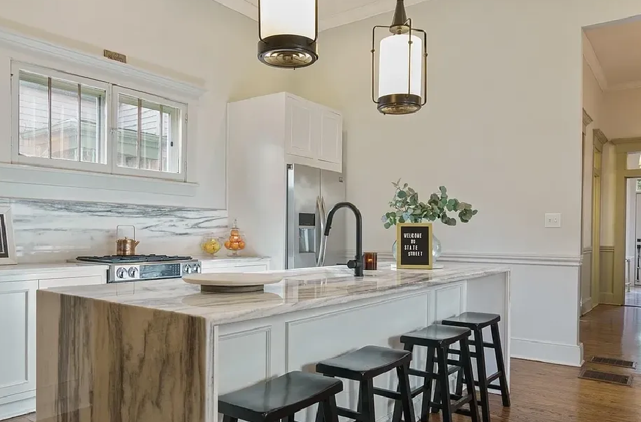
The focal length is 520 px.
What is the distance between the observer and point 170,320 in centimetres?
141

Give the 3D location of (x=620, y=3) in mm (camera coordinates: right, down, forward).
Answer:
(2405, -1663, 4065)

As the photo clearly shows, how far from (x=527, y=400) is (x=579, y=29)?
3.01 meters

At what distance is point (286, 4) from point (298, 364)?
54.4 inches

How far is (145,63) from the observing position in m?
4.38

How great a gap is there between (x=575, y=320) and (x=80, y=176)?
4082mm

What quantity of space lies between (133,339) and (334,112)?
4172mm

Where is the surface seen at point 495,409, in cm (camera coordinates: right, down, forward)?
(108, 122, 317)

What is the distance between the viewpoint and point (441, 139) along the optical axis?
4.99 metres

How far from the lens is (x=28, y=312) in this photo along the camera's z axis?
309 centimetres

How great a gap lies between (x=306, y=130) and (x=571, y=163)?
2.36m

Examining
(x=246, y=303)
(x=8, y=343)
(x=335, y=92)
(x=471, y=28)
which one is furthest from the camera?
(x=335, y=92)

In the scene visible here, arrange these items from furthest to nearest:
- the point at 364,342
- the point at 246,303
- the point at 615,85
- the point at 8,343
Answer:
the point at 615,85 > the point at 8,343 > the point at 364,342 > the point at 246,303

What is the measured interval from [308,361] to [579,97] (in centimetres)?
340

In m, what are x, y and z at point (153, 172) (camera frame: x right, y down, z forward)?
(-1.41, -0.33, 4.42)

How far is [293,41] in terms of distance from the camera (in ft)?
5.99

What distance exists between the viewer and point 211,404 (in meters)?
1.34

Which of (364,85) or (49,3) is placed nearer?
(49,3)

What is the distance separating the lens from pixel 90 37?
3.98 metres

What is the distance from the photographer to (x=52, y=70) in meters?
3.74

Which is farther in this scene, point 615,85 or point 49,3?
point 615,85

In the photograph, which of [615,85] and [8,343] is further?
[615,85]

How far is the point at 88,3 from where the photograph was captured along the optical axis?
398 centimetres
